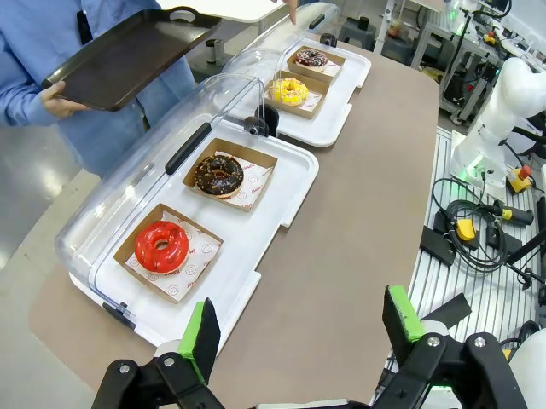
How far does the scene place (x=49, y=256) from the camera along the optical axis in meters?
1.369

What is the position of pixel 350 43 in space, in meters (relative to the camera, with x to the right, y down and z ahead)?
(0.622, -1.314, 2.167)

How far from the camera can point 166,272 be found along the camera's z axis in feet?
1.532

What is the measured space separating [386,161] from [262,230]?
0.336 meters

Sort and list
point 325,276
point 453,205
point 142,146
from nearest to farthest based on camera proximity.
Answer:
point 142,146 < point 325,276 < point 453,205

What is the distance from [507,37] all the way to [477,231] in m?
2.151

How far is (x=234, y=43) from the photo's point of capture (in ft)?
7.691

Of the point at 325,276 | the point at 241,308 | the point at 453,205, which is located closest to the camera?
the point at 241,308

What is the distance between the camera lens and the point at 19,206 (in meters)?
1.497

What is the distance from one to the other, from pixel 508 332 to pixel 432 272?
29.2cm

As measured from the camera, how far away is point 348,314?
47.9 centimetres

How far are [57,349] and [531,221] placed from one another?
1263 millimetres

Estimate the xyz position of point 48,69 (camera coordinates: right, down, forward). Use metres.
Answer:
(-0.438, -0.272, 0.448)

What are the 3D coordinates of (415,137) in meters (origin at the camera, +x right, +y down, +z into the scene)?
(0.365, -0.180, 0.719)

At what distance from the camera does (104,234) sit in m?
0.341

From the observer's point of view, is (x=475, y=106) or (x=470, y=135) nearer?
(x=470, y=135)

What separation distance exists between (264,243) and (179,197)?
184 mm

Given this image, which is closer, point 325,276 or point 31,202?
point 325,276

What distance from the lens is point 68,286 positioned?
45.9cm

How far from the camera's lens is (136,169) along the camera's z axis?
1.236ft

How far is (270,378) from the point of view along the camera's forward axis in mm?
417

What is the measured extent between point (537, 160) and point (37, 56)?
292.8 centimetres

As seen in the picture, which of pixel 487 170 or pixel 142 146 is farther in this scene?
pixel 487 170
